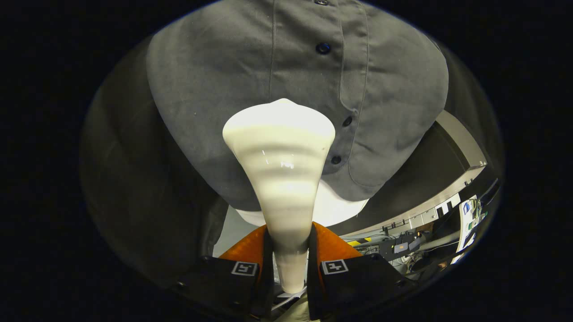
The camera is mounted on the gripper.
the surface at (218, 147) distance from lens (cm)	17
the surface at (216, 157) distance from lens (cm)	18
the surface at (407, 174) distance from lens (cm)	23
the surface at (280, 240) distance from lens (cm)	10
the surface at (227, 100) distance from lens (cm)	13
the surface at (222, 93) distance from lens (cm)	13
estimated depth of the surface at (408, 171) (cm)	23
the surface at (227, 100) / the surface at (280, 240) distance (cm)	17
